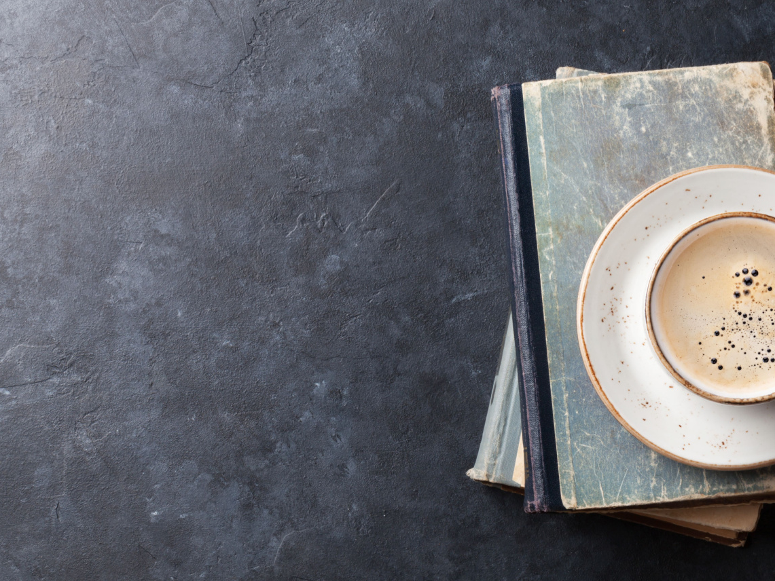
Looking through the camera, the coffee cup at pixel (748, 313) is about 15.8 inches away.
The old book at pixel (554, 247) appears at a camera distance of 18.1 inches.
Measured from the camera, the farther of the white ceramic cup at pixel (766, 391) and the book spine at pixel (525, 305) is the book spine.
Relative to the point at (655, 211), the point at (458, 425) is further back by 8.3 inches.
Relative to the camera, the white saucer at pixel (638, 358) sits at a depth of 16.6 inches.
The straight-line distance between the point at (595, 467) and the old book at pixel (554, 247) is 4.6 inches.
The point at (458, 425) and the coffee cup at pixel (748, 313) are 10.9 inches apart.
